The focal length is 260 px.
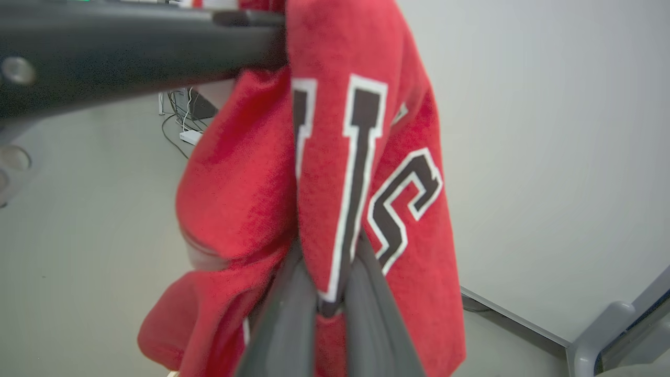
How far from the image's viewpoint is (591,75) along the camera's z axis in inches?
16.04

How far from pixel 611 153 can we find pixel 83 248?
1.28 metres

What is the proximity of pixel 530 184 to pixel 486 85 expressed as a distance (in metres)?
0.22

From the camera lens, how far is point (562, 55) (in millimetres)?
421

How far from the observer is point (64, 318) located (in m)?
0.55

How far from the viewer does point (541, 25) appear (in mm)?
423

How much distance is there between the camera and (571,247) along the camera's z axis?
0.51 metres

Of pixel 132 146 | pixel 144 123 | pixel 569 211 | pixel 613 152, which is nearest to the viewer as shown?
pixel 613 152

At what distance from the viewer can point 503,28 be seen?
0.46 m

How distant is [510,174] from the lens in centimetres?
53.1

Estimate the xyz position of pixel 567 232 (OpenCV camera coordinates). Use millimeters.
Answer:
(477, 93, 504)

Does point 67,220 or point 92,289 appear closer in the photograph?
point 92,289

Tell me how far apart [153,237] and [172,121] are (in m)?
1.12

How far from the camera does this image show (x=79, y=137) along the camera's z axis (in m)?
1.22

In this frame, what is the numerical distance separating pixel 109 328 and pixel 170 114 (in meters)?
1.55

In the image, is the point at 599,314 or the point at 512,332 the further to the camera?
the point at 512,332

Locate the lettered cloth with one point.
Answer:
(361, 156)

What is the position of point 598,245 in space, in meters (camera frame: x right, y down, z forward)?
(0.522, 0.115, 0.481)
